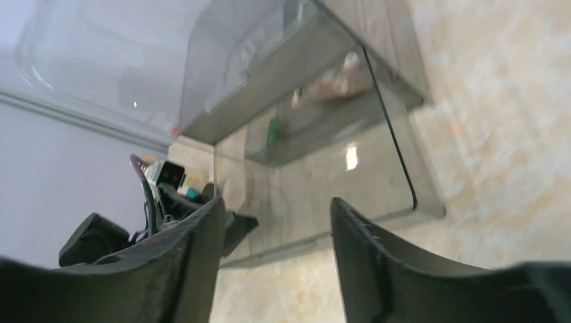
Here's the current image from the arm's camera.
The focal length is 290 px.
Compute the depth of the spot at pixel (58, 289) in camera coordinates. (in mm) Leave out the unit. 42
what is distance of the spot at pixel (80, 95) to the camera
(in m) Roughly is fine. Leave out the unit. 0.79
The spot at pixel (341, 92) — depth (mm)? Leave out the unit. 383
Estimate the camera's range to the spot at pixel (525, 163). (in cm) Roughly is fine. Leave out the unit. 21
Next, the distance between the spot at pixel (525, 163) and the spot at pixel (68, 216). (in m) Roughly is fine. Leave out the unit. 0.93
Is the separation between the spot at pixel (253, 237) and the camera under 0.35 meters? No
